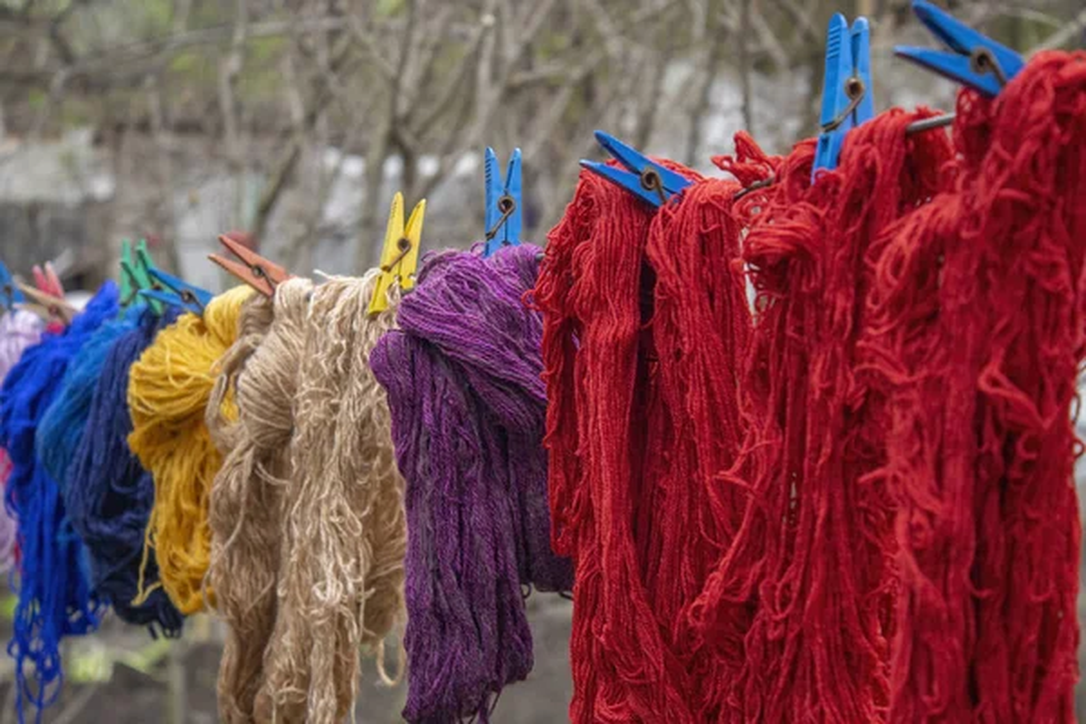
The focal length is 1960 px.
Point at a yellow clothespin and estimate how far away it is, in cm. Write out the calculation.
Pixel: (399, 252)
Edges: (382, 310), (422, 200)
Apparent size = √((422 − 382)² + (310 − 200)²) = 117 px
Physical size ≈ 7.2 cm
Distance from the camera = focal length × physical size ÷ apparent size = 1960 × 7.2 ÷ 117 = 120.6 cm
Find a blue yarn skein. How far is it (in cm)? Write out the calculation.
Pixel: (118, 491)
Edges: (129, 621), (143, 310)
Apparent size = √((143 − 129)² + (621 − 310)²) = 311 px
Physical size ≈ 22.5 cm
Distance from the camera = focal length × physical size ÷ apparent size = 1960 × 22.5 ÷ 311 = 141.8 cm
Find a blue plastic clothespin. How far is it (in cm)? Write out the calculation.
Pixel: (844, 87)
Edges: (831, 169), (857, 19)
Apparent size = √((857 − 831)² + (169 − 19)²) = 152 px
Physical size ≈ 7.4 cm
Distance from the camera = focal length × physical size ÷ apparent size = 1960 × 7.4 ÷ 152 = 95.4 cm
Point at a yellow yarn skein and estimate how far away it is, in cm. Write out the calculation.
Pixel: (180, 438)
Edges: (176, 605), (187, 315)
Apparent size = √((187 − 176)² + (605 − 315)²) = 290 px
Physical size ≈ 20.2 cm
Distance from the camera = focal length × physical size ÷ apparent size = 1960 × 20.2 ÷ 290 = 136.5 cm
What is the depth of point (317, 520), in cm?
122.1
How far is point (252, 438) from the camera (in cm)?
127.4
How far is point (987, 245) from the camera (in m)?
0.856
